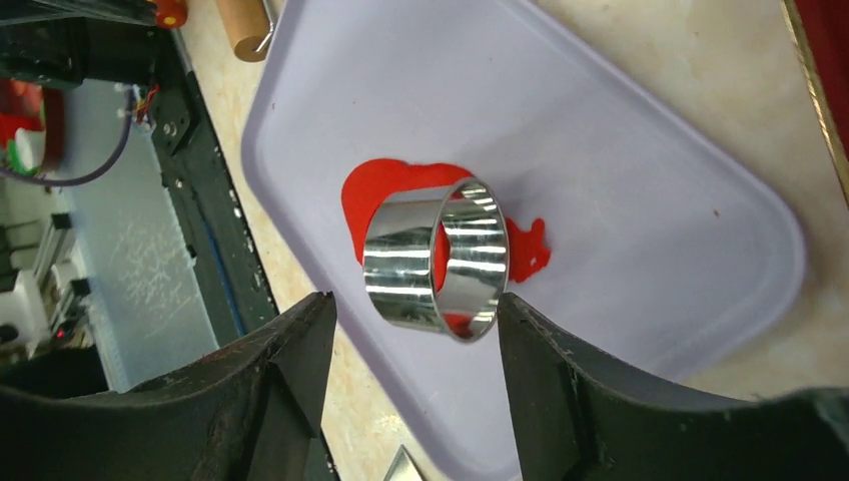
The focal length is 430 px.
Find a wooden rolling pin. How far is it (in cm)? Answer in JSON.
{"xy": [245, 25], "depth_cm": 29.7}
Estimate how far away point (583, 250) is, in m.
0.195
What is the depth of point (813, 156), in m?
0.143
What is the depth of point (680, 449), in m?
0.048
